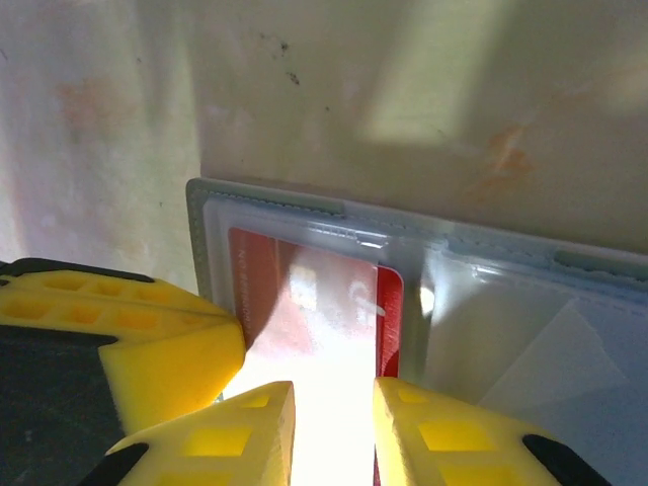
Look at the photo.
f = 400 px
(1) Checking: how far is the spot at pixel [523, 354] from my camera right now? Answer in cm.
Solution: 7.2 centimeters
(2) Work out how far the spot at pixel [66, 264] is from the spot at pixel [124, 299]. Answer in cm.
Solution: 2.9 centimeters
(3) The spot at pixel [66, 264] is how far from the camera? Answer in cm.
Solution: 12.3 centimeters
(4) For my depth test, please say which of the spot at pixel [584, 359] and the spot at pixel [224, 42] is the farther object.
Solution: the spot at pixel [224, 42]
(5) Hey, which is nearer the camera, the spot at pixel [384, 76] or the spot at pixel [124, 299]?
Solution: the spot at pixel [384, 76]
